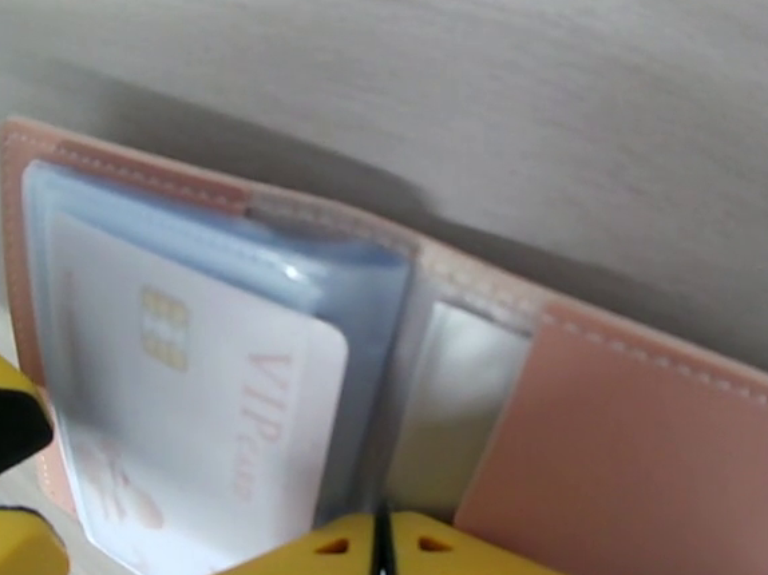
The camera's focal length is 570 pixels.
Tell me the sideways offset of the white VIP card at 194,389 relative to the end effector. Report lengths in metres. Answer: left by 0.031
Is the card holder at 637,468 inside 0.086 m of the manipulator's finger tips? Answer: Yes.
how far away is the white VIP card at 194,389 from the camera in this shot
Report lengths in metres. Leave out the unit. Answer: 0.077
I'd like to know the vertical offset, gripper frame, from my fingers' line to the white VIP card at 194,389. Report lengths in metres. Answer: up by 0.033
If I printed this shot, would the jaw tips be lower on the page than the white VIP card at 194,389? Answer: Yes.
